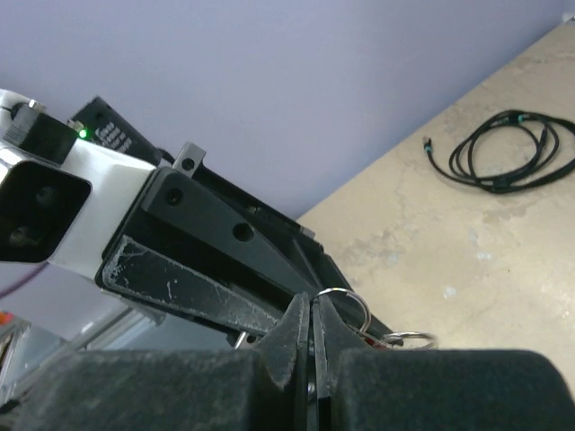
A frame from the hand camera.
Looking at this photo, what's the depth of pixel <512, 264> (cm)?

48

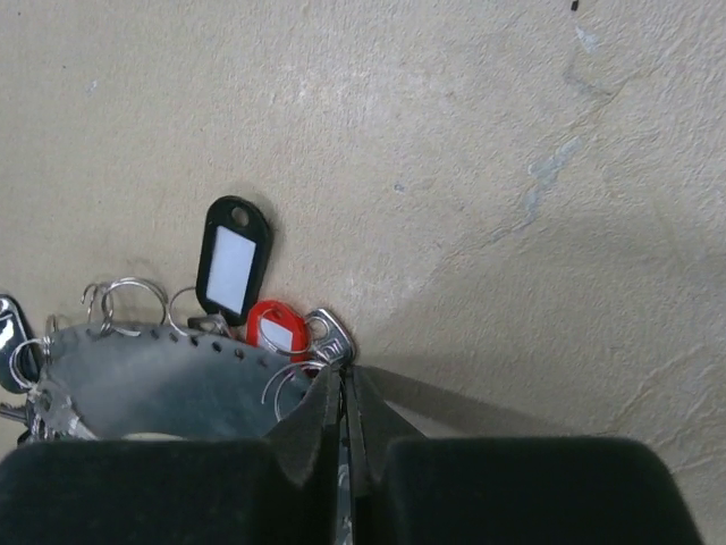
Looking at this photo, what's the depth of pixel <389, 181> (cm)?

13

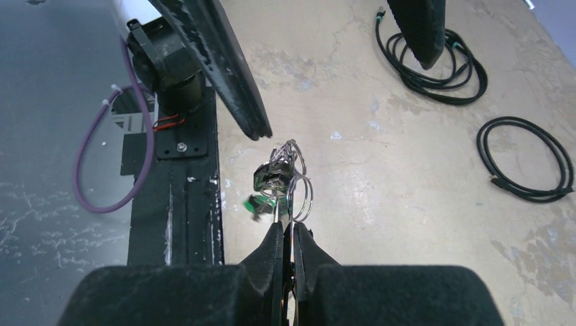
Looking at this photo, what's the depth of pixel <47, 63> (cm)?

47

